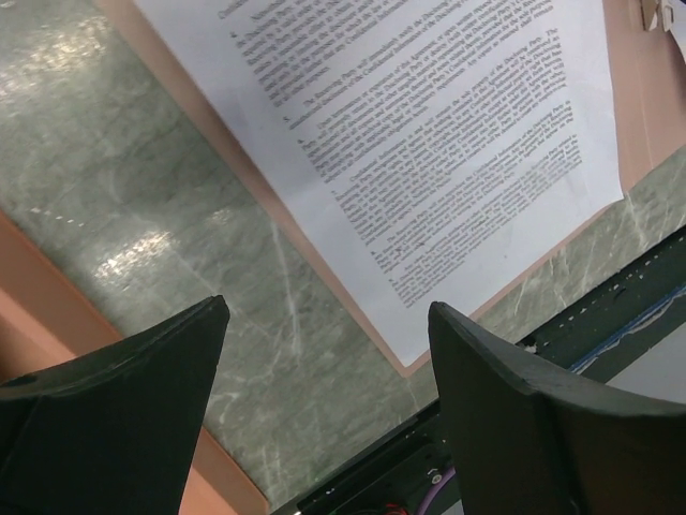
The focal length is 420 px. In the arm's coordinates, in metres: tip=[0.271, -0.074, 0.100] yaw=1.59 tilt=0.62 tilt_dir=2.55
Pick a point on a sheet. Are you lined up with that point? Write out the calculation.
Sheet: at (434, 138)
Where the gripper would land if it went straight down: (268, 234)
Offset right in the picture ≈ 0.099 m
Offset up in the picture ≈ 0.047 m
Picture right, in the arm's axes = (cos(yaw), sin(yaw)) = (cos(1.59), sin(1.59)) = (-0.019, 1.000)
Picture up, in the arm's axes = (-sin(yaw), cos(yaw)) = (-1.000, -0.019)
Move = offset right × picture right + offset up × picture up = 0.099 × (-0.019, 1.000) + 0.047 × (-1.000, -0.019) = (-0.049, 0.098) m
Target = tip + move = (0.271, -0.074) + (-0.049, 0.098) = (0.222, 0.024) m
Distance to move = √((-0.049)² + 0.098²) = 0.110 m
Lined up (within 0.02 m)? 0.110 ≥ 0.02, so no
